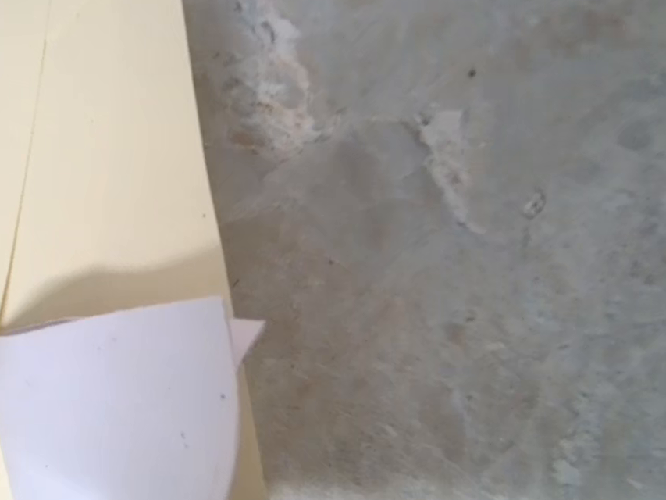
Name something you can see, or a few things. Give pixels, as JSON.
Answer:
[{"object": "letter", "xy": [123, 448]}]

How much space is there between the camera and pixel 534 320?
0.124m

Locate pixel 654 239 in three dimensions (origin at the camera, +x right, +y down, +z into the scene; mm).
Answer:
(59, -1, 124)

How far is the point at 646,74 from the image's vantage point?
0.122 m

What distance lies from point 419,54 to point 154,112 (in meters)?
0.056

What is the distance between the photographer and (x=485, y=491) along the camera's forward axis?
0.411 feet

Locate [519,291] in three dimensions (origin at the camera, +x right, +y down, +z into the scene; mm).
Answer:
(36, 9, 123)

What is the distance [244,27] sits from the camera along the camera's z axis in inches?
4.60

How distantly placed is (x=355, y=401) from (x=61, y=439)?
0.225 feet

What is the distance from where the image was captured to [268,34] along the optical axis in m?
0.117

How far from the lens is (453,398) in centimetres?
12.4

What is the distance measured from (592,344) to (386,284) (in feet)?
0.136

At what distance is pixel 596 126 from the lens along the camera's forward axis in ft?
0.402

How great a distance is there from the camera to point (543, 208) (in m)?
0.123

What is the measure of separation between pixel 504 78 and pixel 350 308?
0.052m
